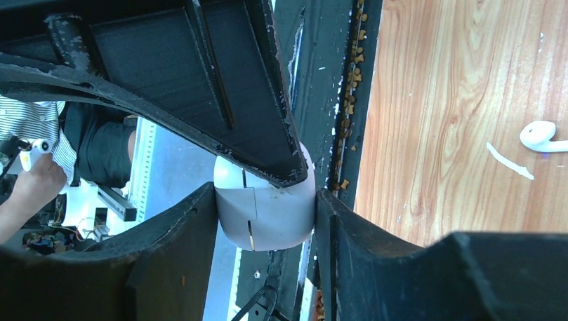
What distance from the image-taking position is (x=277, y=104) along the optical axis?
11.4 centimetres

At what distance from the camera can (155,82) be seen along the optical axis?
98 mm

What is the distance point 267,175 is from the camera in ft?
0.387

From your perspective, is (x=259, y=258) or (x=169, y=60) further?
(x=259, y=258)

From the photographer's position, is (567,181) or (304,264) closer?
(567,181)

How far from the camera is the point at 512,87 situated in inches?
7.93

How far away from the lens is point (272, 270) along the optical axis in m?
0.346

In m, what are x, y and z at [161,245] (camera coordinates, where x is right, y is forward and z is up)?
(-0.032, 0.078, -0.022)

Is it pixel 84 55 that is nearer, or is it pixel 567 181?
pixel 84 55

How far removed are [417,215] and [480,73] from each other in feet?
0.375

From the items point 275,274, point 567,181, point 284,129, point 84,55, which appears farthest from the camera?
point 275,274

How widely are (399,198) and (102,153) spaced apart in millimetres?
834

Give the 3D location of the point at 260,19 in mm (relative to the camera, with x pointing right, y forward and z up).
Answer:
(-8, 101, 48)

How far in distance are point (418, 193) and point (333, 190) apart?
92mm

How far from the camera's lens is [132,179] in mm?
709

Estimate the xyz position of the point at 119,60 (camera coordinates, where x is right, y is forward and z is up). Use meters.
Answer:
(-0.052, 0.093, 0.032)

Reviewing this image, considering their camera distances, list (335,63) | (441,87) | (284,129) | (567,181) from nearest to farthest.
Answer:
(284,129), (567,181), (441,87), (335,63)

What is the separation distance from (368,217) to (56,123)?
0.971 m

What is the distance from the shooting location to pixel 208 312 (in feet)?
1.433

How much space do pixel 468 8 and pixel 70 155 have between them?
3.322 feet

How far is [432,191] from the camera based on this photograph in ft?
0.761

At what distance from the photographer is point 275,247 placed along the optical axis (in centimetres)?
13.9

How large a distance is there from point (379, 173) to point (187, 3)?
0.215m
